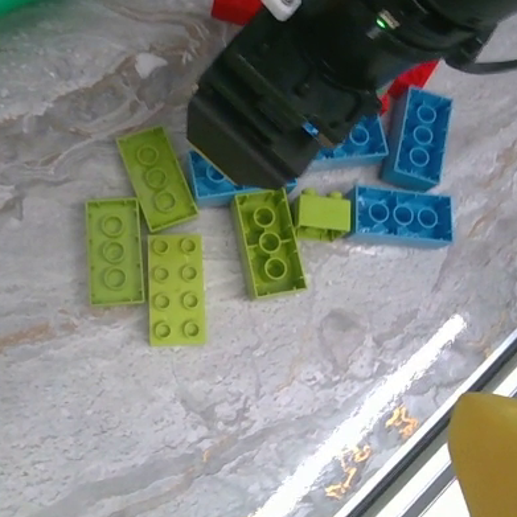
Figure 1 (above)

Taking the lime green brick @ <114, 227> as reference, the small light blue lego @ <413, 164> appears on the right side in the photo.
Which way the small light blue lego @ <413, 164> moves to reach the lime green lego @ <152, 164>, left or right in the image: left.
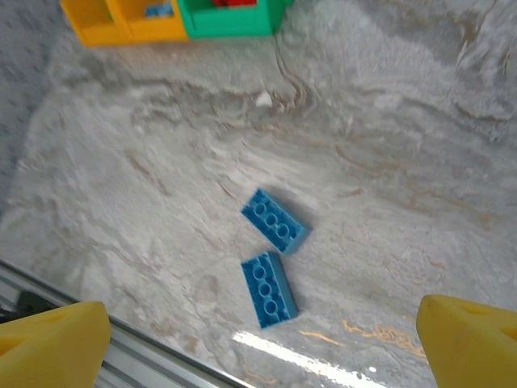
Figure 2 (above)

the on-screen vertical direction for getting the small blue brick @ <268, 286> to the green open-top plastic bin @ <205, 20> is up
